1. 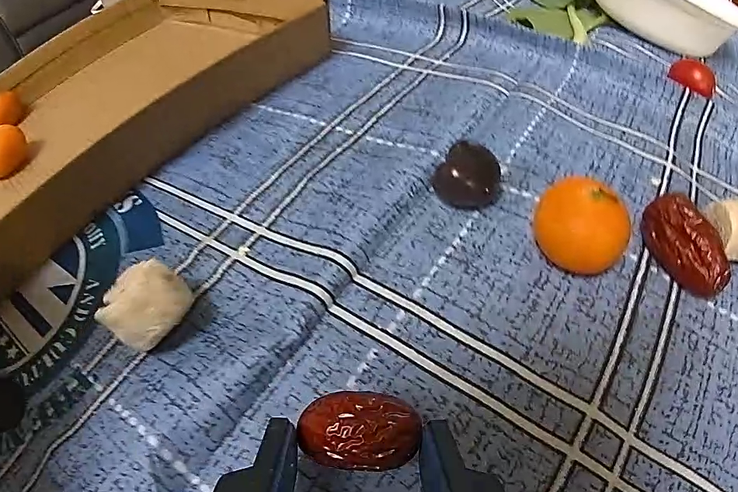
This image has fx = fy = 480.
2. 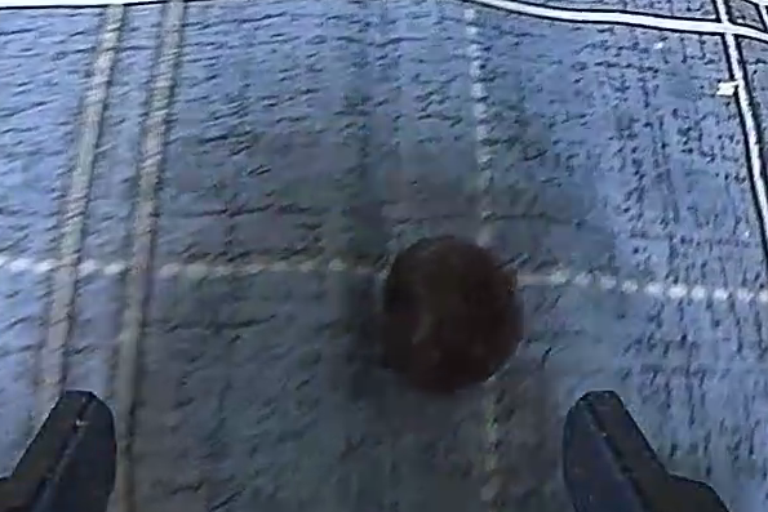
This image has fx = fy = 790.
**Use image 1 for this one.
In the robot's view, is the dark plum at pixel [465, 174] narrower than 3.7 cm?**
Yes

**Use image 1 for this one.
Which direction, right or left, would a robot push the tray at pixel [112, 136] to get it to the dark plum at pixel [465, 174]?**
Right

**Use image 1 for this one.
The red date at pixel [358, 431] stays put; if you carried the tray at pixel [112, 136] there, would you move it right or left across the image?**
Right

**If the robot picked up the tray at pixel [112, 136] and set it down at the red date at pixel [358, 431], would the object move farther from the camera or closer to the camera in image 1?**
Closer

